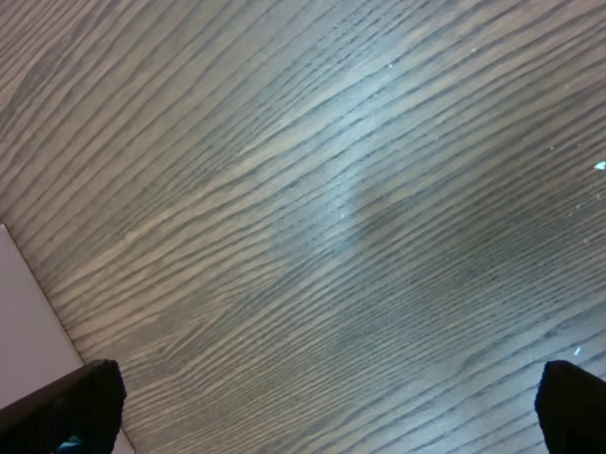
sensor-to-spot at (x=352, y=126) distance (inches) = 9.1
camera-to-spot at (x=311, y=255) distance (inches) = 9.9
depth at the spot at (x=265, y=28) (inches) = 9.2
viewer distance to the spot at (x=28, y=357) (inches) = 11.0
the spot at (x=208, y=92) z-depth (inches) = 9.8
real distance the spot at (x=352, y=126) to the spot at (x=495, y=310) (inches) = 4.9
sensor-to-spot at (x=495, y=310) distance (inches) = 9.0
